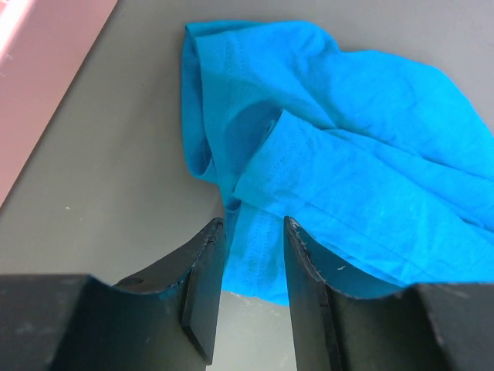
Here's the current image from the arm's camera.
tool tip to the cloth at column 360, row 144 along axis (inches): 2.2
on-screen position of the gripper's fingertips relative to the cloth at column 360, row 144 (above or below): below
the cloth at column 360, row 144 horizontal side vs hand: right
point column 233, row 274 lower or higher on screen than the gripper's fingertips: lower
